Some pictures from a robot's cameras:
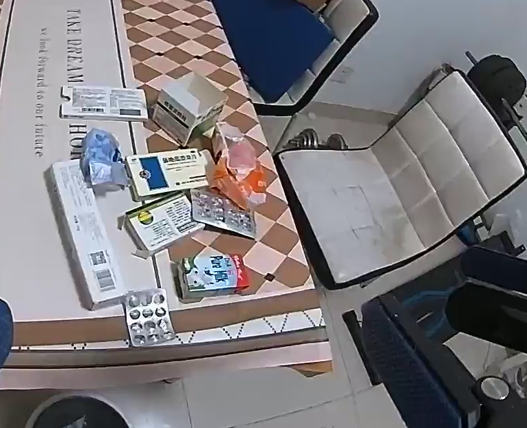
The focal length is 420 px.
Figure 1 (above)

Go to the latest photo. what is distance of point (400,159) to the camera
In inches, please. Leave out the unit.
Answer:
53.0
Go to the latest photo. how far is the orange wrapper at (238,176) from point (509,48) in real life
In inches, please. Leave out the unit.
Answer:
81.4
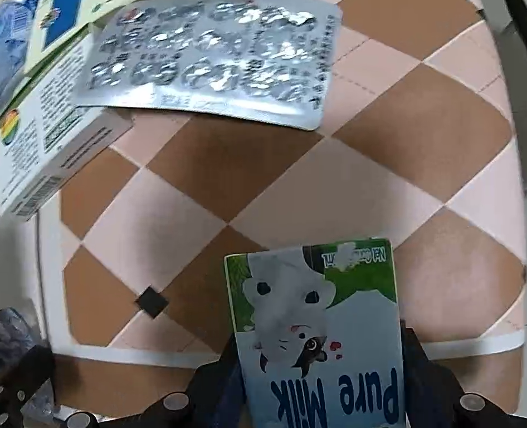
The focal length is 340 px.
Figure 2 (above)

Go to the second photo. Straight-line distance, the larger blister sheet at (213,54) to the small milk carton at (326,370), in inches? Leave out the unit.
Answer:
5.3
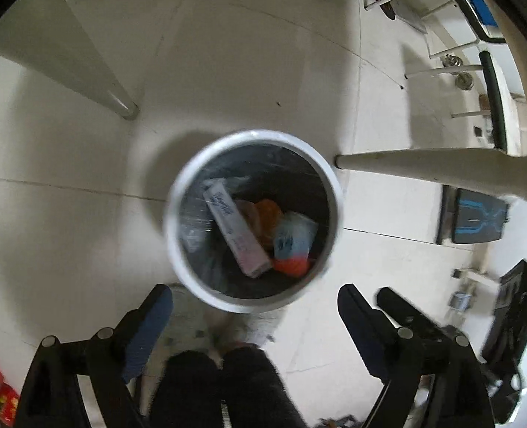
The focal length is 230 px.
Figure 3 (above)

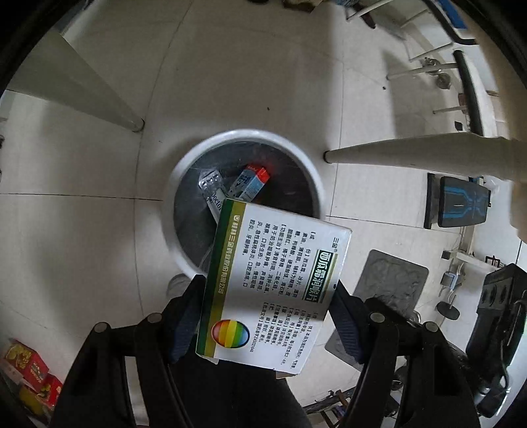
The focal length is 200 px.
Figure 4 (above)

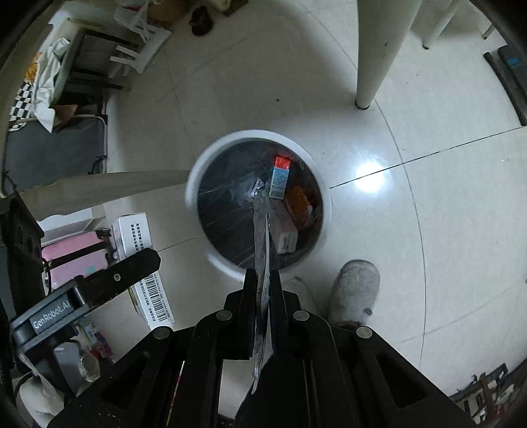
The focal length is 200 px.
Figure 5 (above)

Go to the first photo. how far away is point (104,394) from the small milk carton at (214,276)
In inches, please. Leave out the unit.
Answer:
30.1
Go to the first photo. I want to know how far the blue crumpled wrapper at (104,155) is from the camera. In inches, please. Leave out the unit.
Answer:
22.8
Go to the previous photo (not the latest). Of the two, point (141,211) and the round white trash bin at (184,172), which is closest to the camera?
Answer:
round white trash bin at (184,172)
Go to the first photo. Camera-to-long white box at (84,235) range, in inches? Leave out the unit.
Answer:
20.0
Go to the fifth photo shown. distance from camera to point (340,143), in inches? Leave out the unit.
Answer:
18.1
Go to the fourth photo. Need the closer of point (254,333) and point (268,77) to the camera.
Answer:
point (254,333)
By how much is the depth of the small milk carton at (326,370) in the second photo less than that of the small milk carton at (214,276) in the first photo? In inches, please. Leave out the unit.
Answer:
18.4
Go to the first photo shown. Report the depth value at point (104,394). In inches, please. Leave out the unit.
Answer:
41.9
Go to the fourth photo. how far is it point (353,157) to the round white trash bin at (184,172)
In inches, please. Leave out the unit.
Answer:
15.6
